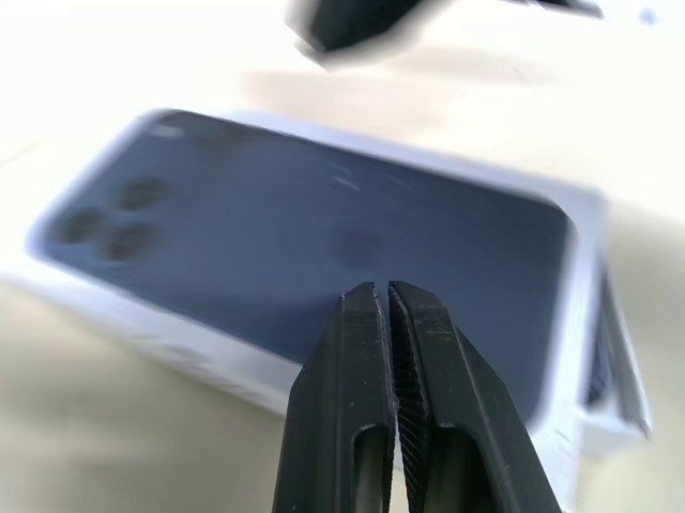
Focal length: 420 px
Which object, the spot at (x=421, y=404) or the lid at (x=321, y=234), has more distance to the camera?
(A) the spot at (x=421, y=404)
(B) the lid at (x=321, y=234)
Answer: (B)
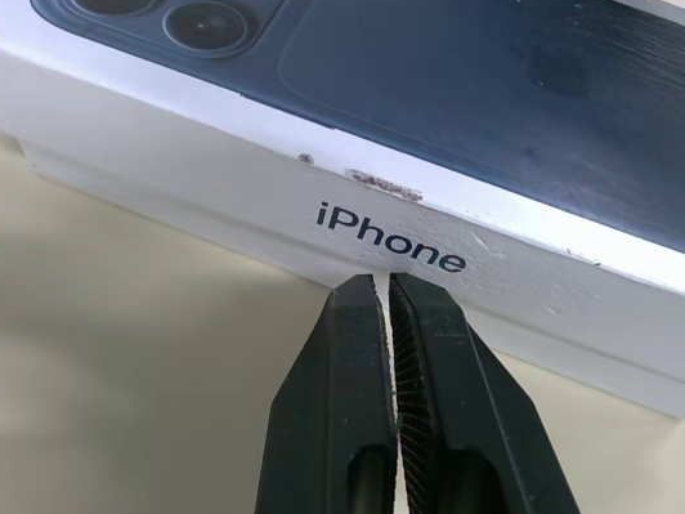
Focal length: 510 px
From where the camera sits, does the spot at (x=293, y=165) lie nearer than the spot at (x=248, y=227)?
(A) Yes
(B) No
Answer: (A)
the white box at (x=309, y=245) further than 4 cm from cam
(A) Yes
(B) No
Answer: (A)
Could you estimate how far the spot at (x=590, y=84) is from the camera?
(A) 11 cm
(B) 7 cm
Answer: (A)
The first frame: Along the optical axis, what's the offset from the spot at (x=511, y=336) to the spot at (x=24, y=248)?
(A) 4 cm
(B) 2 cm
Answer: (A)
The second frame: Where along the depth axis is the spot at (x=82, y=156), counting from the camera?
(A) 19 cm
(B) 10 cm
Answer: (B)
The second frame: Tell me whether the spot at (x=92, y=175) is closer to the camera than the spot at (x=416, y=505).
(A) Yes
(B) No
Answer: (B)
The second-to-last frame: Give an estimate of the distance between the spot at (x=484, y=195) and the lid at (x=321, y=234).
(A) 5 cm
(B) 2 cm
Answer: (A)
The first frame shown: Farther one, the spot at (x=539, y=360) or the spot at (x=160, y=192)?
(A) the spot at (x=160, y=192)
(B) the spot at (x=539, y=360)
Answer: (A)
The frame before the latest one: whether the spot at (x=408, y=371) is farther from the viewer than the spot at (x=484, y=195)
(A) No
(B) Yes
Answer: (A)
